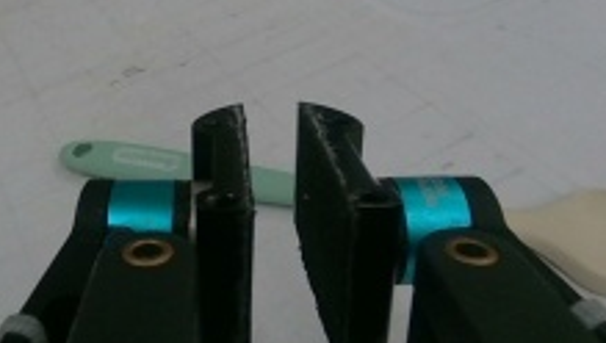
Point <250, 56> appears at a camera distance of 10 inches.
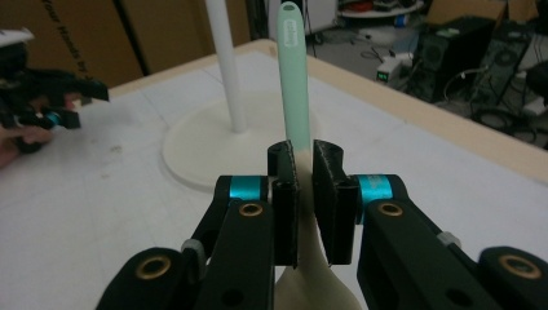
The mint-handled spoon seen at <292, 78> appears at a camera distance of 5 inches.
